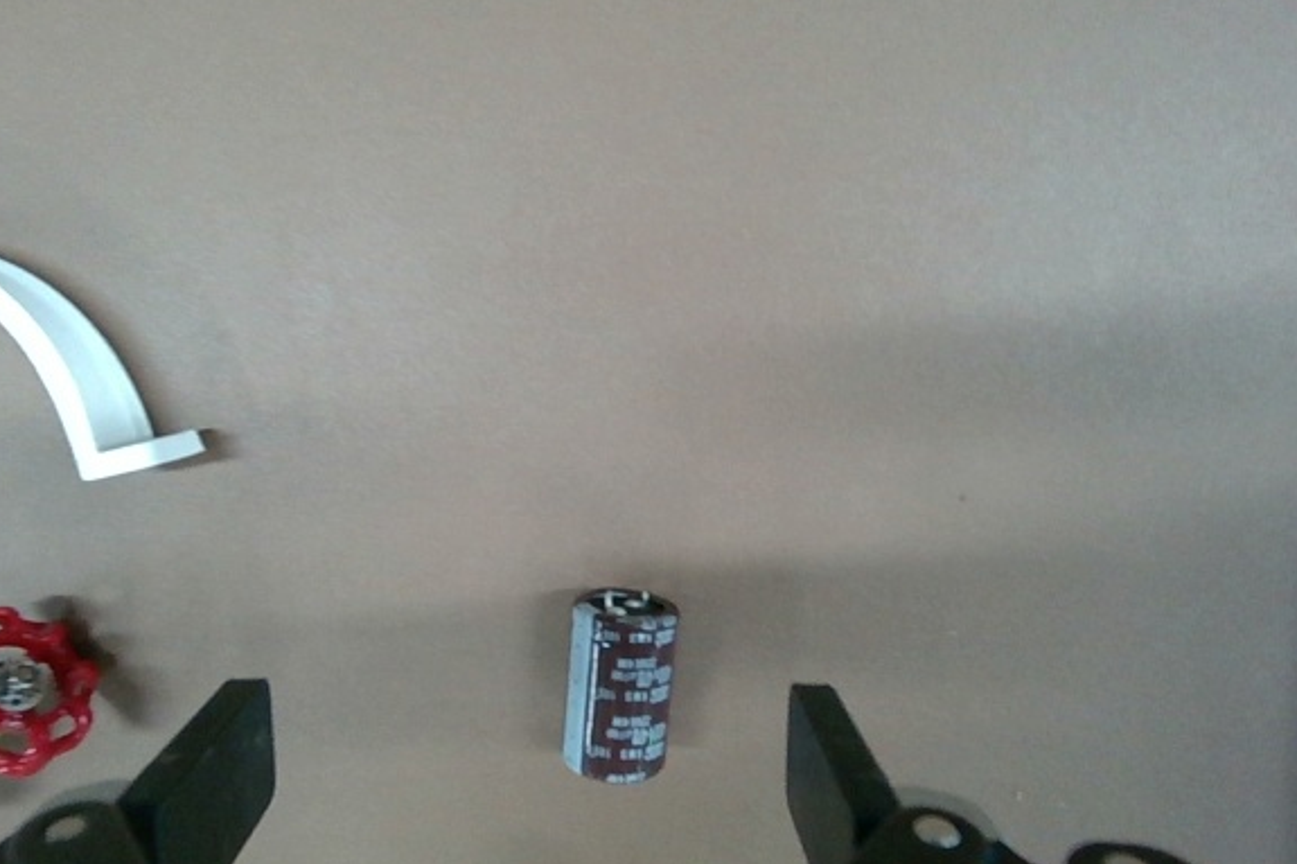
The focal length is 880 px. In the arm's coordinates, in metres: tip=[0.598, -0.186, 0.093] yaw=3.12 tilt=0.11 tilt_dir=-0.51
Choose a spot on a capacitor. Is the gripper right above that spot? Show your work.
Capacitor: at (625, 628)
Going straight down, the gripper lands at: (574, 617)
Error right in the image ≈ 0.015 m
Error up in the image ≈ -0.002 m
Image right, in the arm's axes = (cos(yaw), sin(yaw)) = (cos(3.12), sin(3.12)) = (-1.000, 0.022)
Image up, in the arm's axes = (-sin(yaw), cos(yaw)) = (-0.022, -1.000)
Move = error right * image right + error up * image up = 0.015 * (-1.000, 0.022) + (-0.002) * (-0.022, -1.000) = (-0.015, 0.002) m
New position = tip + move = (0.598, -0.186) + (-0.015, 0.002) = (0.583, -0.184) m
Length of the move = sqrt((-0.015)^2 + 0.002^2) = 0.015 m
Lined up (within 0.02 m)? 0.015 < 0.02, so yes
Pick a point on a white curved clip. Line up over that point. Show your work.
White curved clip: at (113, 441)
Going straight down, the gripper lands at: (574, 617)
Error right in the image ≈ -0.138 m
Error up in the image ≈ 0.049 m
Image right, in the arm's axes = (cos(yaw), sin(yaw)) = (cos(3.12), sin(3.12)) = (-1.000, 0.022)
Image up, in the arm's axes = (-sin(yaw), cos(yaw)) = (-0.022, -1.000)
Move = error right * image right + error up * image up = -0.138 * (-1.000, 0.022) + 0.049 * (-0.022, -1.000) = (0.137, -0.052) m
New position = tip + move = (0.598, -0.186) + (0.137, -0.052) = (0.735, -0.238) m
Length of the move = sqrt(0.137^2 + (-0.052)^2) = 0.147 m
Lined up to begin with (within 0.02 m)? 0.147 >= 0.02, so no
